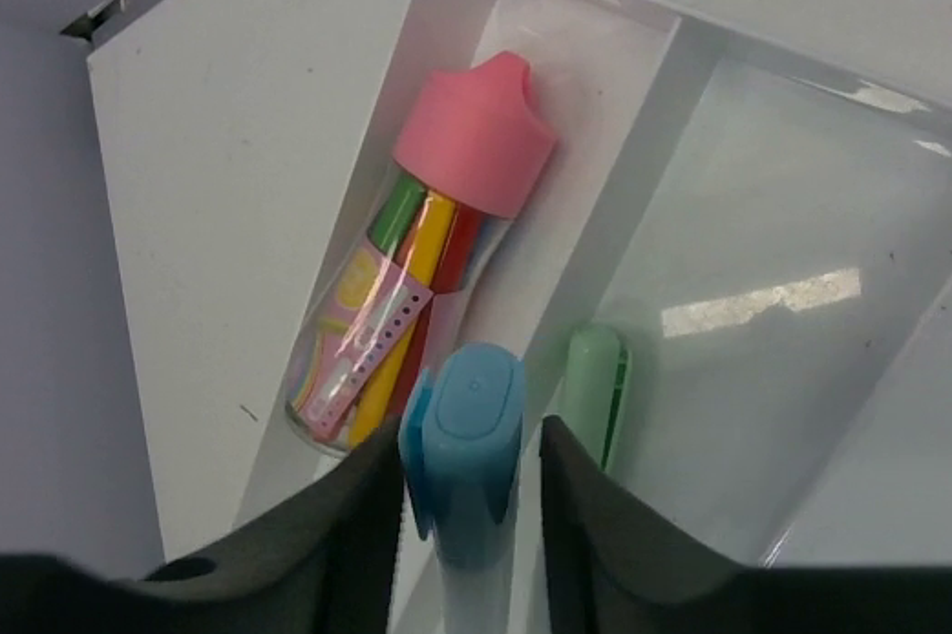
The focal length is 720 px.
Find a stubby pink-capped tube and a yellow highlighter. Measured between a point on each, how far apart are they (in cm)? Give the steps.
Stubby pink-capped tube: pixel (477, 143), depth ≈ 19.3 cm
Yellow highlighter: pixel (428, 234), depth ≈ 20.6 cm
Gap across the image ≈ 2.7 cm
Depth gap = 20.6 − 19.3 = 1.3 cm
Total distance = √(gap across the image² + depth gap²) = √(2.7² + 1.3²) = 3.0 cm
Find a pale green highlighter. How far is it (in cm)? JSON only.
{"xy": [594, 390], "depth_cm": 19.9}
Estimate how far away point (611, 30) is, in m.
0.208
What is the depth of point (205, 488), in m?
0.347
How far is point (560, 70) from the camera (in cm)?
21.8
